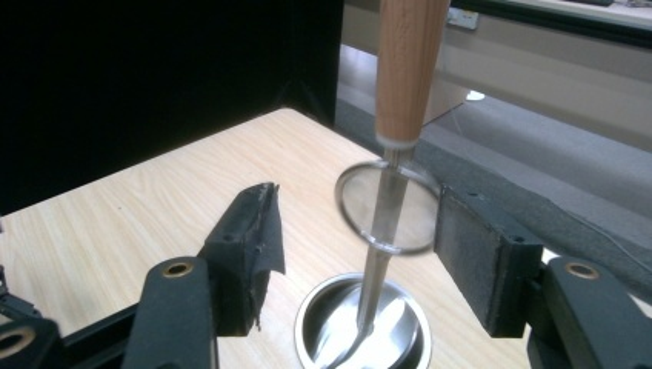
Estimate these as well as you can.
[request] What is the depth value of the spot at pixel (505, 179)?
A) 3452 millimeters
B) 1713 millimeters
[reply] B
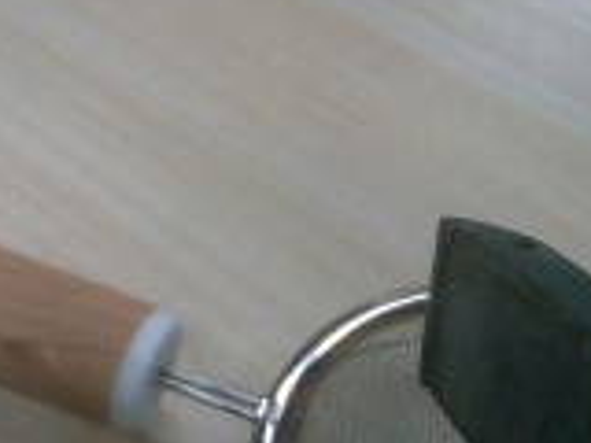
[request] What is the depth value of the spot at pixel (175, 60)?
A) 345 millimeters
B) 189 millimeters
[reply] B
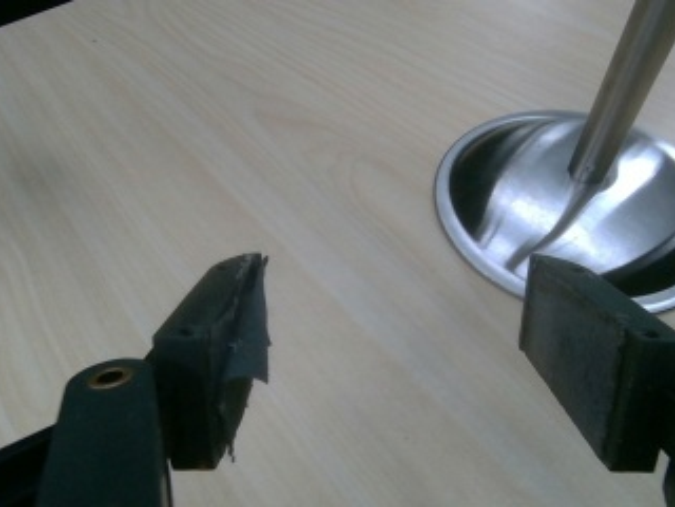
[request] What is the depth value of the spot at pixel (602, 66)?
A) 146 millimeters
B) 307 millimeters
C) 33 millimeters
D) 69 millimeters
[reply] B
